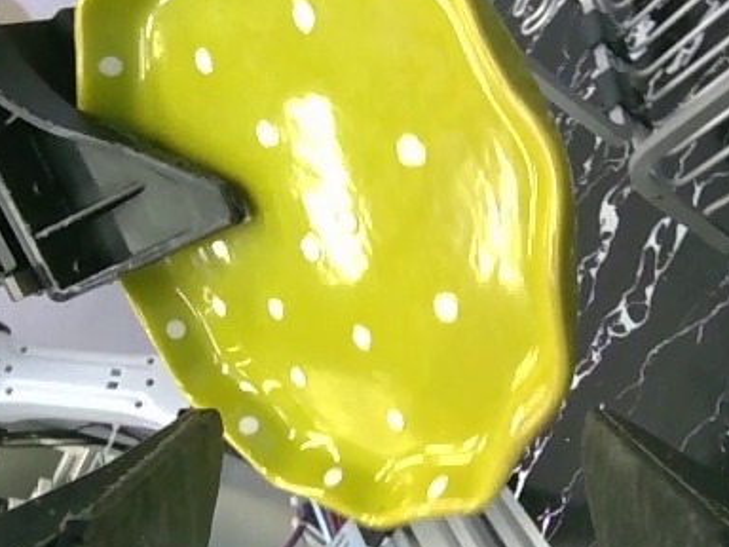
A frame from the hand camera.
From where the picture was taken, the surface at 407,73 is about 18.2 cm away.
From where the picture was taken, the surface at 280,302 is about 24.8 cm away.
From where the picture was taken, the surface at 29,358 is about 58.2 cm away.
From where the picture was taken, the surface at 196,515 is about 12.8 cm away.
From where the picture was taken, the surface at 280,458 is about 26.0 cm away.
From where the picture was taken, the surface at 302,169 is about 21.9 cm away.
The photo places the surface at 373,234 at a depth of 21.0 cm.
